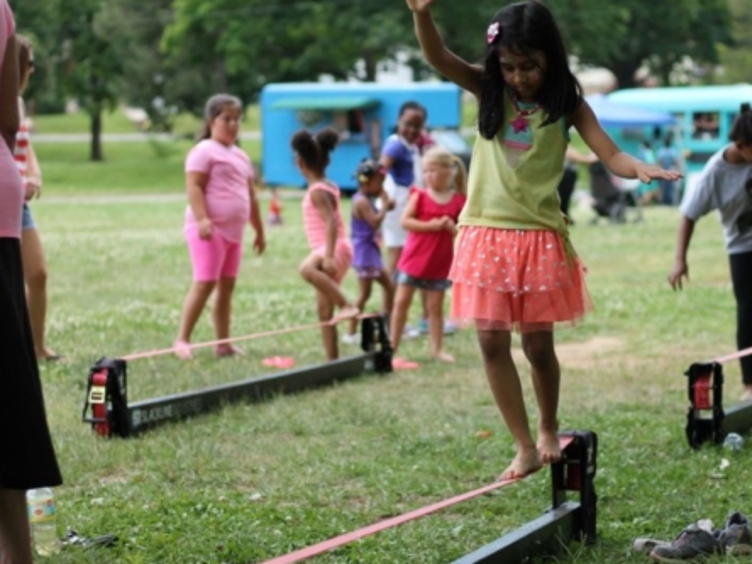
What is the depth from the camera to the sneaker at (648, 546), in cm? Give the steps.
Opposite edges: (634, 539), (667, 545)
Real size across the view: about 12.3 cm
Size in pixels = sqrt((667 - 634)^2 + (545 - 539)^2) = 34 px
Focal length: about 1530 px
Distance = focal length * real size / size in pixels = 1530 * 12.3 / 34 = 553.5 cm
